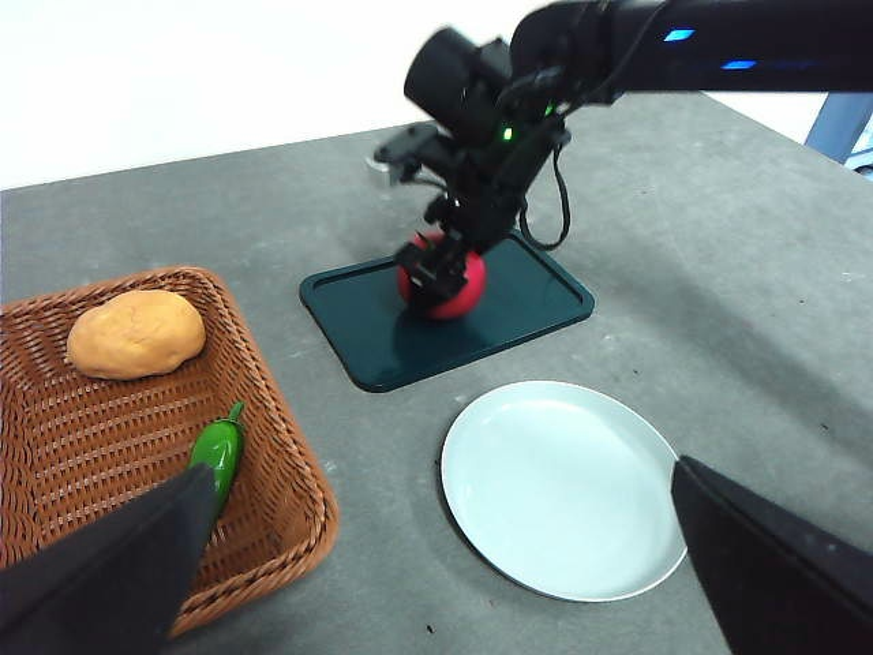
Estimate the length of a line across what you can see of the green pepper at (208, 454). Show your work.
Physical size ≈ 3.1 cm
Endpoints: (192, 449), (238, 463)
Apparent size = √((238 − 192)² + (463 − 449)²) = 48 px
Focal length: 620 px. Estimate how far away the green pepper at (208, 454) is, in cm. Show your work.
Depth = focal length × physical size ÷ apparent size = 620 × 3.1 ÷ 48 = 40.0 cm
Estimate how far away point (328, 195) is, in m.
0.742
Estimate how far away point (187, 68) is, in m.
0.707
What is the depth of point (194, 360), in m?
0.509
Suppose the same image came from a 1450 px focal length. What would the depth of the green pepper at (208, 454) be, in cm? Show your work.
Depth = focal length × physical size ÷ apparent size = 1450 × 3.1 ÷ 48 = 93.6 cm
